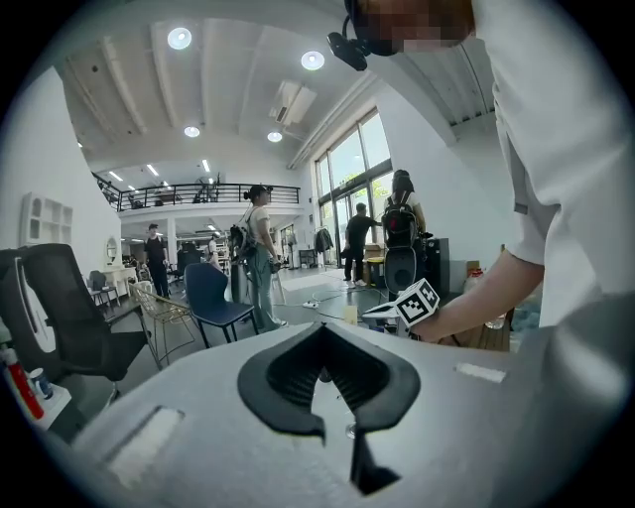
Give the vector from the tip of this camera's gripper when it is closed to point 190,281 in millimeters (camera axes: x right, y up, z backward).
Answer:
(-1043, -195, -860)

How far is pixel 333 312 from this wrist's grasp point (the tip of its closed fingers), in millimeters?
1932

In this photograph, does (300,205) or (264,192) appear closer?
(264,192)

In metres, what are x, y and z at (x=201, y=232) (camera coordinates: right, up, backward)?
(-5.285, 0.803, -5.664)

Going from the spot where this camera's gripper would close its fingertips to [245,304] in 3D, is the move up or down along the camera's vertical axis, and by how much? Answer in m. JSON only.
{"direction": "down", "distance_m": 0.434}

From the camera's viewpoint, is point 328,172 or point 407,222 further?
point 328,172

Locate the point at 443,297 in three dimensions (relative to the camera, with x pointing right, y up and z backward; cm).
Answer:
(169.6, -64.4, -166.0)

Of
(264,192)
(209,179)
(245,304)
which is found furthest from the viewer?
(209,179)

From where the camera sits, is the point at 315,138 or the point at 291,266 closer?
the point at 315,138

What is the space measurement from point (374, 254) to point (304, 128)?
17.048ft

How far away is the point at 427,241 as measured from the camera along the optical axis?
168.2 cm

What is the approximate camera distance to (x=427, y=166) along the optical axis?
6.831 ft

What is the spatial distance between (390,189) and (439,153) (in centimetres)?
140.3

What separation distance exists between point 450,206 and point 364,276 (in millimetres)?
2045

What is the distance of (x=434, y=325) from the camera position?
25.8cm

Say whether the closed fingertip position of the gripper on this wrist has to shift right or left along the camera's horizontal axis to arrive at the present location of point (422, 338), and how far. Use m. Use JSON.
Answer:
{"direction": "right", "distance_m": 0.231}

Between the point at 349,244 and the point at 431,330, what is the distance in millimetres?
2627

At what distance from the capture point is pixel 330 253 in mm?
5348

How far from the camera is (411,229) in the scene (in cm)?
128.0

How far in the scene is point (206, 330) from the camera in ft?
4.621

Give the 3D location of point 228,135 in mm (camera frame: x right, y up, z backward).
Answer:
(-3780, 4797, -4710)

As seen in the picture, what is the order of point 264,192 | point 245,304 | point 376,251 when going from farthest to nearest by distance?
1. point 376,251
2. point 264,192
3. point 245,304

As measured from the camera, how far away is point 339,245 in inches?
193.30

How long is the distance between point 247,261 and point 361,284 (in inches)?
90.40

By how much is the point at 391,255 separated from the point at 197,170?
27.789 ft

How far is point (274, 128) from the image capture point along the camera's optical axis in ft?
15.211

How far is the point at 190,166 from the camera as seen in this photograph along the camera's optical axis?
4989 millimetres
